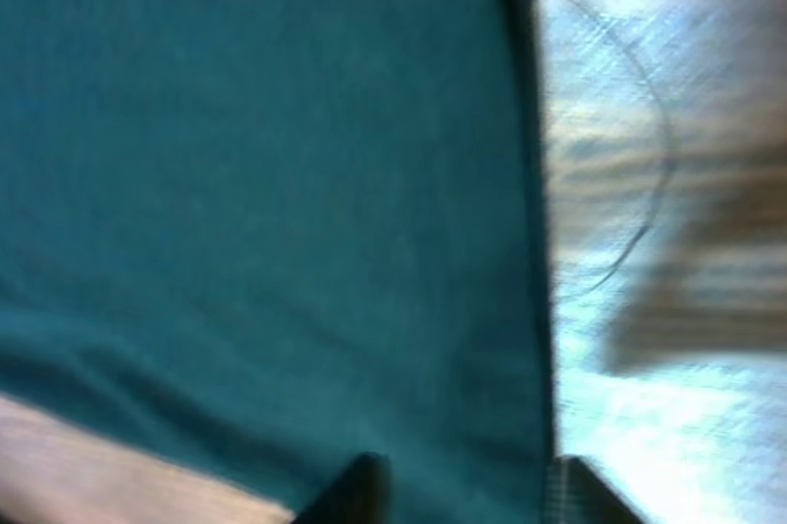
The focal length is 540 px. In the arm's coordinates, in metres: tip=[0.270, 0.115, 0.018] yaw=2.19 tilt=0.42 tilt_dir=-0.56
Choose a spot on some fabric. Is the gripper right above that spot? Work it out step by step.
Fabric: pixel (247, 229)
Going straight down, the gripper lands at: (519, 374)
Gap right in the picture ≈ -0.074 m
Gap up in the picture ≈ 0.020 m
Picture right, in the arm's axes = (cos(yaw), sin(yaw)) = (cos(2.19), sin(2.19)) = (-0.580, 0.814)
Picture up, in the arm's axes = (-sin(yaw), cos(yaw)) = (-0.814, -0.580)
Move = gap right × picture right + gap up × picture up = -0.074 × (-0.580, 0.814) + 0.020 × (-0.814, -0.580) = (0.027, -0.072) m
New position = tip + move = (0.270, 0.115) + (0.027, -0.072) = (0.297, 0.043) m
Distance to move = √(0.027² + (-0.072)²) = 0.077 m
Lined up (within 0.02 m)? 0.077 ≥ 0.02, so no
